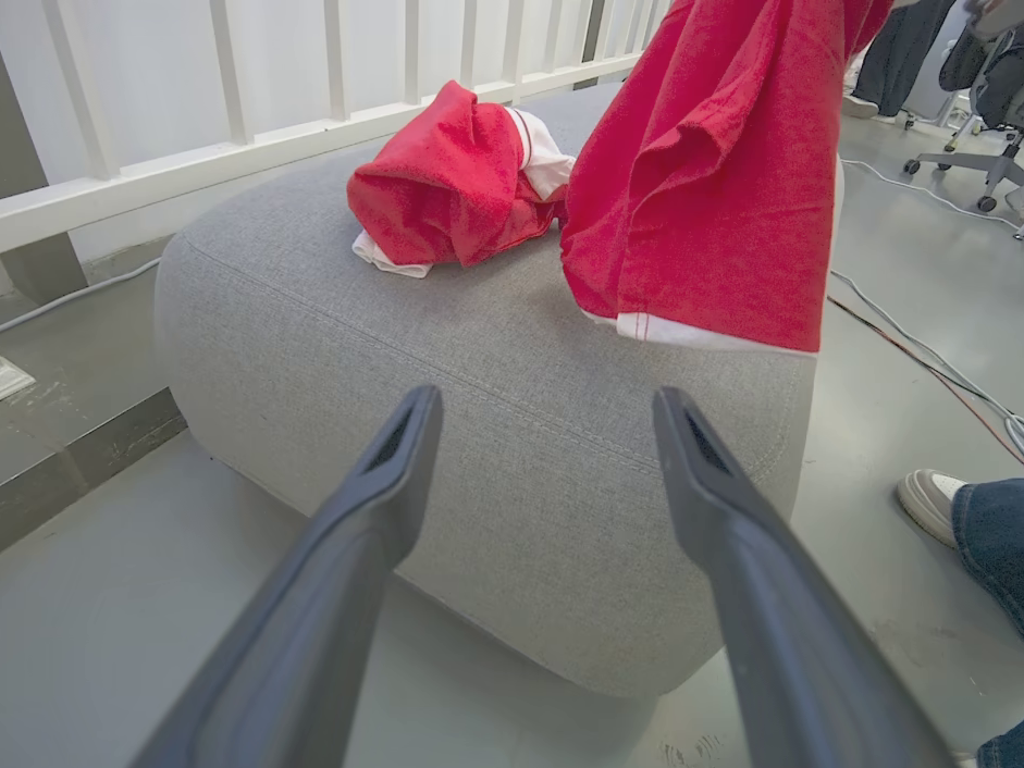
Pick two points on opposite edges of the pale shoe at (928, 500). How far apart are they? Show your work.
Real size ~ 8.7 cm
Edges: (924, 529), (933, 470)
Apparent size = sqrt((933 - 924)**2 + (529 - 470)**2) = 60 px
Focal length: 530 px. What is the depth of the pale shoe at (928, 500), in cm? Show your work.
Depth = focal length * real size / apparent size = 530 * 8.7 / 60 = 76.8 cm
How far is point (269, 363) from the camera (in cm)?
38.8
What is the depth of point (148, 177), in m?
0.632
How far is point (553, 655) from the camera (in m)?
0.401
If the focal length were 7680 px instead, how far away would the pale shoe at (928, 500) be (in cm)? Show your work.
Depth = focal length * real size / apparent size = 7680 * 8.7 / 60 = 1113.6 cm
